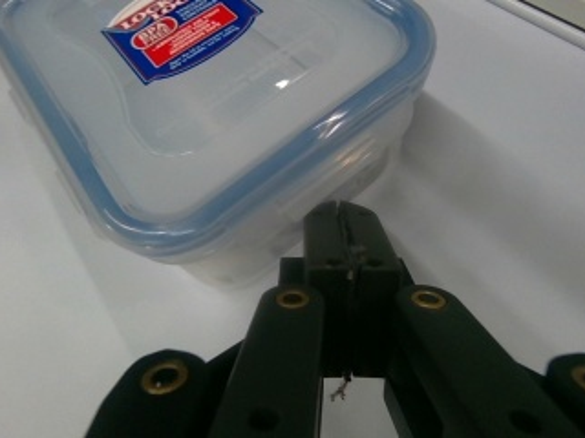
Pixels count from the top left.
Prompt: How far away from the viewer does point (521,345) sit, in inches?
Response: Around 4.1 in.

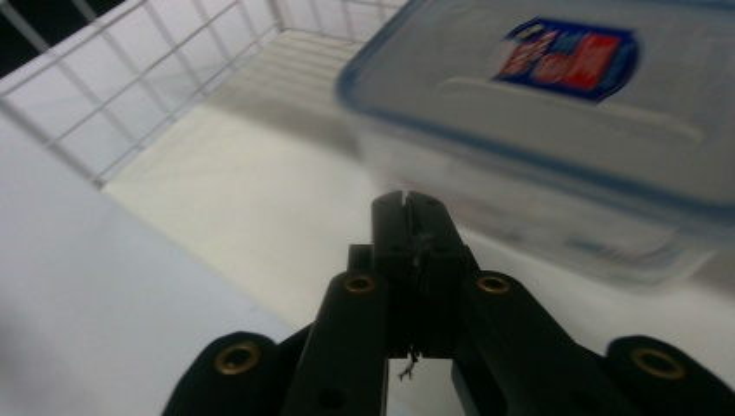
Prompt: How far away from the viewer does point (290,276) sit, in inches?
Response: Around 5.8 in.

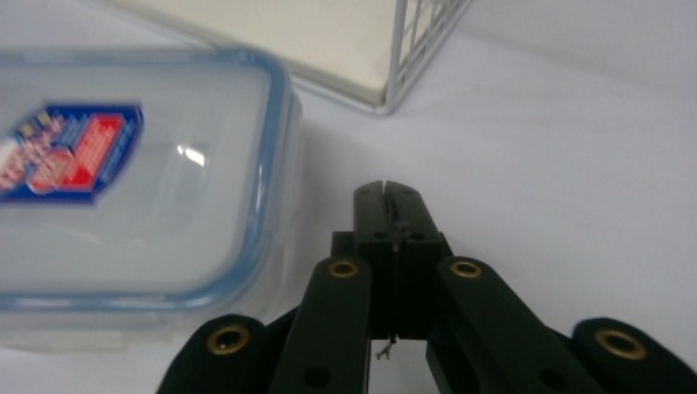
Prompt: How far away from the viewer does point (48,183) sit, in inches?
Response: Around 3.7 in.

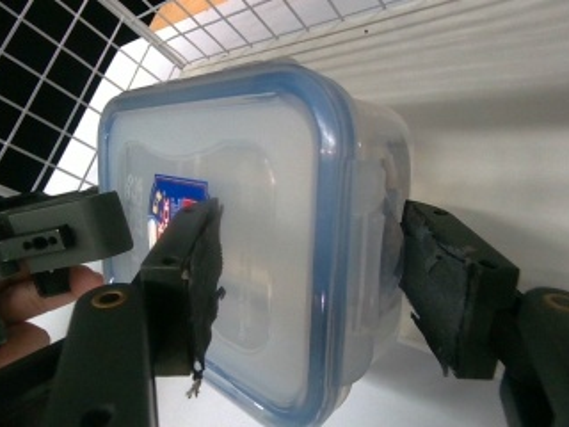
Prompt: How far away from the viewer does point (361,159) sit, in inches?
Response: Around 2.9 in.

